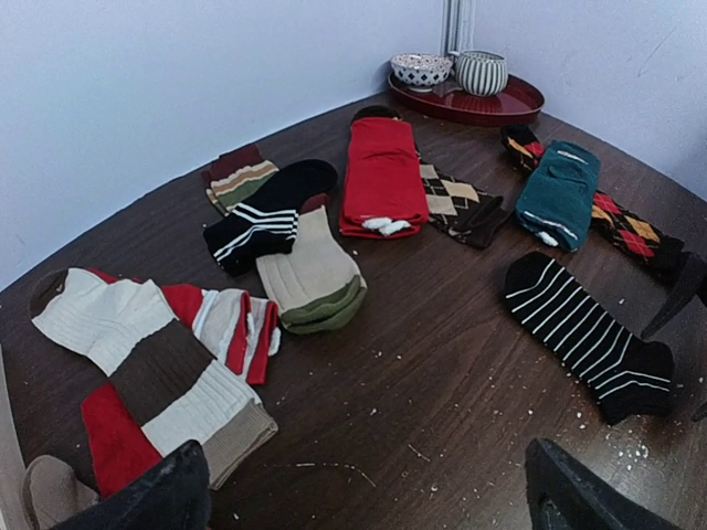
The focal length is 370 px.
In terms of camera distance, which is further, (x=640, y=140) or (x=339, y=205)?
(x=640, y=140)

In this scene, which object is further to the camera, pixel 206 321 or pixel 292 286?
pixel 292 286

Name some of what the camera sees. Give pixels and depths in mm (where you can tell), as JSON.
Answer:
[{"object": "red tray", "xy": [497, 107]}, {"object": "red sock", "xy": [381, 171], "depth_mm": 406}, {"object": "teal sock", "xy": [558, 193], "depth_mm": 379}]

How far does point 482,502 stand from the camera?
0.20 m

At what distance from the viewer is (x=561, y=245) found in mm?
348

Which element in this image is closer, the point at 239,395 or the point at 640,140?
the point at 239,395

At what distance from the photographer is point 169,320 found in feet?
0.94

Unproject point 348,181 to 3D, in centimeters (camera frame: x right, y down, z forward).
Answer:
(-1.7, -10.4, 40.2)

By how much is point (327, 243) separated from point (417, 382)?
15.4cm

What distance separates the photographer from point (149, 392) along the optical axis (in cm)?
24.1

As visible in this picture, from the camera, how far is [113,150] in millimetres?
389

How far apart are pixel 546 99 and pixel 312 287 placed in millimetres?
649

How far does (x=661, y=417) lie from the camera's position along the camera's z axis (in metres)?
0.22

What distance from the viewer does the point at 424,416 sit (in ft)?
0.81

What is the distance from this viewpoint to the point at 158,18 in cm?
33.3

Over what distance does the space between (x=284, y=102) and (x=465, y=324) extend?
452 millimetres

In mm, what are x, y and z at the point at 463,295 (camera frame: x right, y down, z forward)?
(88, 17, 319)

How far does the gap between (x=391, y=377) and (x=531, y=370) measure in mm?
112
